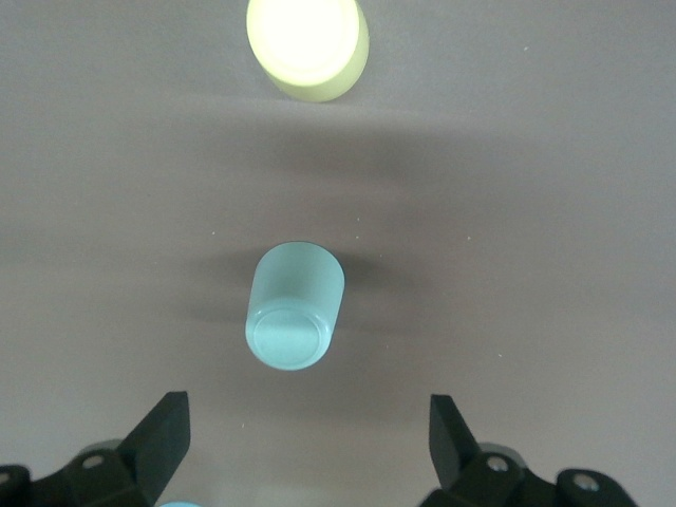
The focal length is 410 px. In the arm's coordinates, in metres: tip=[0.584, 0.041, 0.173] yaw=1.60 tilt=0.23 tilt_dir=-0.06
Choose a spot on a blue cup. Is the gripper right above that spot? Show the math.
Blue cup: at (299, 279)
Spot straight below the gripper: (329, 258)
Error right in the image ≈ -0.019 m
Error up in the image ≈ -0.001 m
Image right, in the arm's axes = (cos(yaw), sin(yaw)) = (cos(1.60), sin(1.60)) = (-0.029, 1.000)
Image up, in the arm's axes = (-sin(yaw), cos(yaw)) = (-1.000, -0.029)
Move = error right × image right + error up × image up = -0.019 × (-0.029, 1.000) + (-0.001) × (-1.000, -0.029) = (0.002, -0.019) m
Target = tip + move = (0.584, 0.041) + (0.002, -0.019) = (0.586, 0.022) m
Distance to move = √(0.002² + (-0.019)²) = 0.019 m
Lined up (within 0.02 m)? 0.019 < 0.02, so yes
